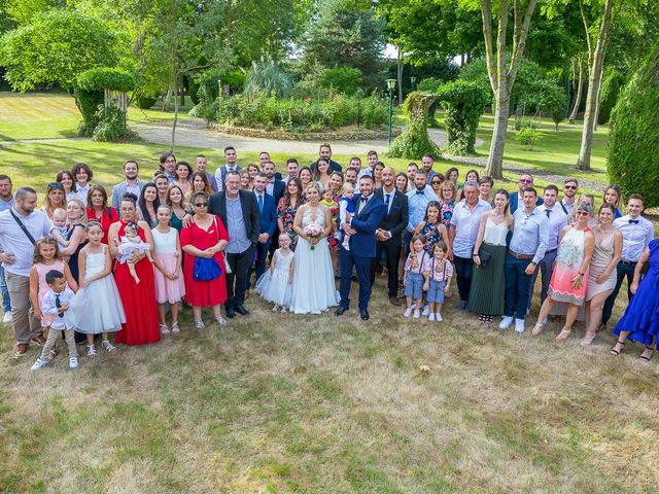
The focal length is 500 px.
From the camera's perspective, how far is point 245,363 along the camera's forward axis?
553cm

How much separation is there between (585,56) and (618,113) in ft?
91.9

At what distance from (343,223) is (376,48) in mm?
36436

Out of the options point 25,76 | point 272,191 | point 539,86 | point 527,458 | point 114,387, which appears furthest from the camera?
point 539,86

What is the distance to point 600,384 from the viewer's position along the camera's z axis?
5270 mm

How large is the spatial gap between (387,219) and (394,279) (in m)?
1.02

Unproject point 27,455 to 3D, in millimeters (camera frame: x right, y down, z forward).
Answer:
(-2495, 1721, 4090)

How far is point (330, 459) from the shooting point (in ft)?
13.5

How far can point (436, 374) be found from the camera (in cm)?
541

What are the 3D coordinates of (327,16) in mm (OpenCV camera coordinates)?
(-119, -17666, 38031)

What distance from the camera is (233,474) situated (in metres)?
3.95

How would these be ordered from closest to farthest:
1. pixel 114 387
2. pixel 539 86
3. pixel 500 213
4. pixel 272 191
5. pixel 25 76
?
pixel 114 387 → pixel 500 213 → pixel 272 191 → pixel 25 76 → pixel 539 86

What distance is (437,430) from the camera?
4504 millimetres

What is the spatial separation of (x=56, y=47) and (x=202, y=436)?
20441 millimetres

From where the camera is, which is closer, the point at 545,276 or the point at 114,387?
the point at 114,387

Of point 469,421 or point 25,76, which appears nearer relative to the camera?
point 469,421

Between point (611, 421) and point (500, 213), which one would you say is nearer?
point (611, 421)

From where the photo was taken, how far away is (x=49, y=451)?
4.14m

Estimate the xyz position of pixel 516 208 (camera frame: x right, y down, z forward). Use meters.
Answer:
(2.62, -0.54, 6.94)

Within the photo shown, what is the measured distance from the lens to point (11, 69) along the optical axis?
774 inches

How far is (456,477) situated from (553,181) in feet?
44.5

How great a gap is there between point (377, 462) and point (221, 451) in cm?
131

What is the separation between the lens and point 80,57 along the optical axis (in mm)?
20141
